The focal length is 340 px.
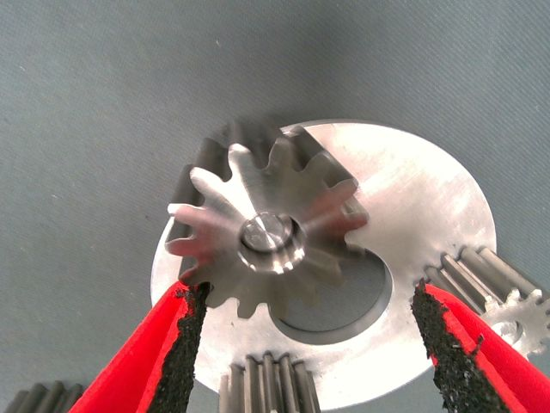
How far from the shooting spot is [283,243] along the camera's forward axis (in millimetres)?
92

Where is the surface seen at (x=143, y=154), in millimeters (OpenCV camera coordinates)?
(-45, -18, 109)

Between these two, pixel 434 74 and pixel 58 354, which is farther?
pixel 58 354

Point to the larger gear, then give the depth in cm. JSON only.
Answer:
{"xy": [267, 227], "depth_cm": 9.2}

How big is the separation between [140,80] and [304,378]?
134mm

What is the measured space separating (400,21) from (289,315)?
116 mm

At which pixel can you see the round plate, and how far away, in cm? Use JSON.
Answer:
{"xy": [412, 194], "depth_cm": 11.5}

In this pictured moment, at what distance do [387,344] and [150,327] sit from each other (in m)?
0.11

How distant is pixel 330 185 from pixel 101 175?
0.250ft

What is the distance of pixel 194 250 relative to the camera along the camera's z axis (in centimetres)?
8.6

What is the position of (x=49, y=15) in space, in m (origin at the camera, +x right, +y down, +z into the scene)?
(-0.063, -0.053, 0.091)

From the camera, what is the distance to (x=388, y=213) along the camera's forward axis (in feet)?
0.39

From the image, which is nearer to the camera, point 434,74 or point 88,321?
point 434,74

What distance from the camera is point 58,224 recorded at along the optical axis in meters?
0.12

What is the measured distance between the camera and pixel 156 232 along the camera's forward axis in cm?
12.1

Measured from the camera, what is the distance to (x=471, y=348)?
0.235ft

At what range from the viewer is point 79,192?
11.2cm

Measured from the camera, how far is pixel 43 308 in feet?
0.43

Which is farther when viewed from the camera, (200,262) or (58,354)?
(58,354)
